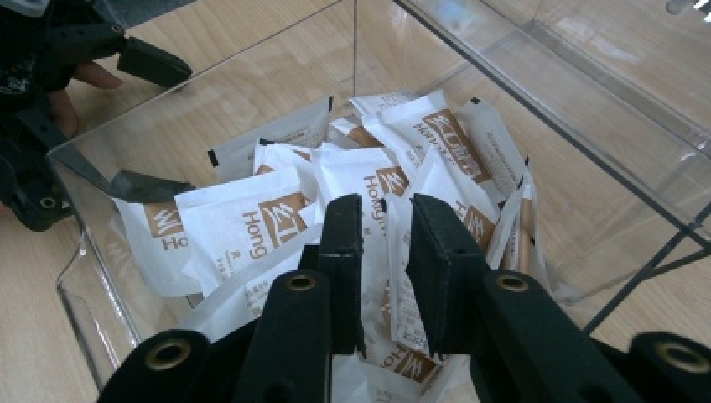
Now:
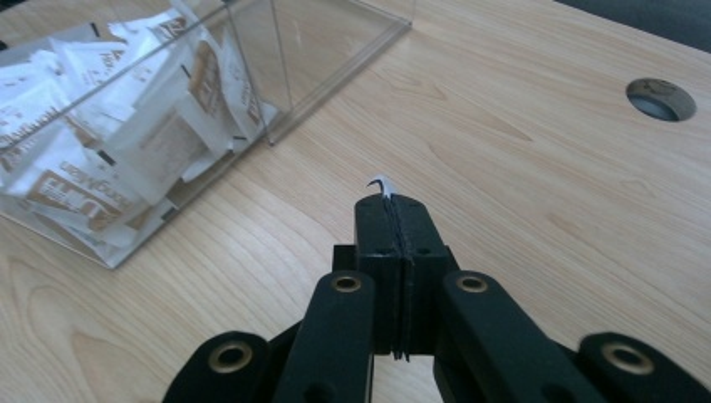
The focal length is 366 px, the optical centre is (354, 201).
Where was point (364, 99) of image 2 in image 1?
hidden
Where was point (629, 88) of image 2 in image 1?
out of view
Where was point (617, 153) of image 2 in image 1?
out of view
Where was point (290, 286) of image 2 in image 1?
out of view
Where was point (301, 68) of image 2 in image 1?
[556, 182]
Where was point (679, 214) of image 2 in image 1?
out of view
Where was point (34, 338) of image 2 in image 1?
out of view
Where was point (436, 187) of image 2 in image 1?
out of view
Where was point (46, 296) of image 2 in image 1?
out of view
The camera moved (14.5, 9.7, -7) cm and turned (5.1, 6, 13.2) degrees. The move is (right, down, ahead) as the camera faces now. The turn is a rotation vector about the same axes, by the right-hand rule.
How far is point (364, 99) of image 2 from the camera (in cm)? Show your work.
In image 1: hidden, so can't triangulate
Estimated depth ≈ 29.0 cm
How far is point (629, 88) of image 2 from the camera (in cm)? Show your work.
In image 1: out of view, so can't triangulate
Estimated depth ≈ 30.0 cm
